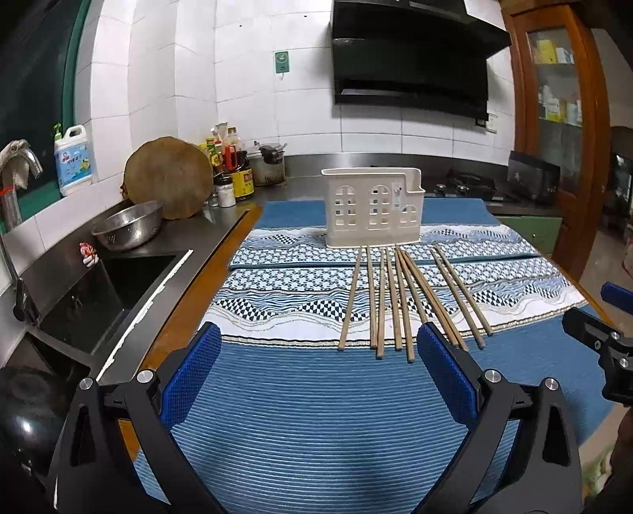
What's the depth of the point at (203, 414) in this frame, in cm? roughly 18.4 centimeters
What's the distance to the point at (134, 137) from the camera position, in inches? roughly 28.3 inches
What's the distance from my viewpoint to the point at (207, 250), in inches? roughly 21.2 inches
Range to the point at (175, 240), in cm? roughly 60.4 centimeters
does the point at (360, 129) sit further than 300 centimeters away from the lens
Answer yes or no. no
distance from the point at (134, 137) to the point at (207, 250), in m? roughly 0.731 meters
